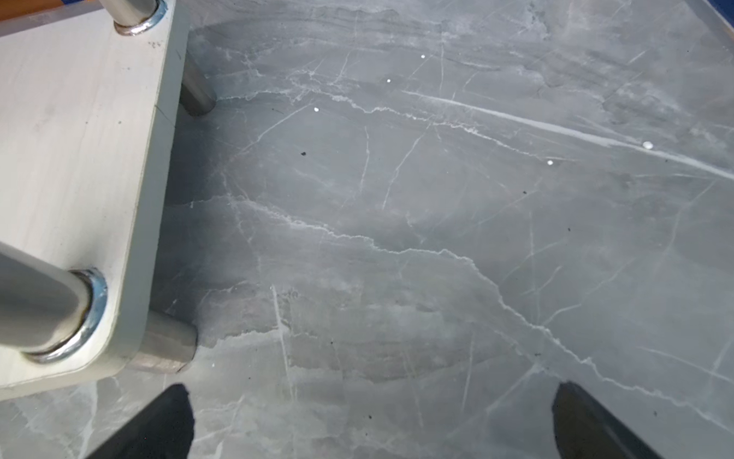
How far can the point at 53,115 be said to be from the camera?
178mm

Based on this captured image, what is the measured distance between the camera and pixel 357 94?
239 mm

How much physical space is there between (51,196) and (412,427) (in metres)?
0.18

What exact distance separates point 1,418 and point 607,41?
391mm

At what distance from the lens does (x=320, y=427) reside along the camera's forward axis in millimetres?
167

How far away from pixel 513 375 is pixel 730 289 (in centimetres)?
10.1

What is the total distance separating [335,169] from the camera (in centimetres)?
21.8

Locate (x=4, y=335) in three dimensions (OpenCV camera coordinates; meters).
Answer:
(-0.103, 0.027, 0.109)

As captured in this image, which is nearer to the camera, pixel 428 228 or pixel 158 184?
pixel 158 184

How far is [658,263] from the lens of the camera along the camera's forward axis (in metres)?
0.17

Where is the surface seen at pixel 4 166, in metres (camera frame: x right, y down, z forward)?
(-0.165, -0.028, 0.167)

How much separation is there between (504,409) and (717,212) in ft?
0.44

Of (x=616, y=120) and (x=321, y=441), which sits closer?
(x=321, y=441)

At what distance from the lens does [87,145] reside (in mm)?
165

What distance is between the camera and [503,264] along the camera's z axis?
18.0cm

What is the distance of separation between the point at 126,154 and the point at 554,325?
7.85 inches

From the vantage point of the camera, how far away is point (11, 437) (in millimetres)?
188

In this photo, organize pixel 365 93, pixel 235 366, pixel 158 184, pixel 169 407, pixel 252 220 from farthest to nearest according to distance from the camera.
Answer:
pixel 365 93 → pixel 252 220 → pixel 235 366 → pixel 158 184 → pixel 169 407

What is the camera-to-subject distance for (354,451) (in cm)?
16.1

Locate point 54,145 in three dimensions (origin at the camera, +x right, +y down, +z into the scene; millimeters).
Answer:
(-143, -37, 168)

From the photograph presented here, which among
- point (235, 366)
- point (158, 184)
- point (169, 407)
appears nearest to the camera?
point (169, 407)

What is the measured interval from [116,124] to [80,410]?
13.0 centimetres
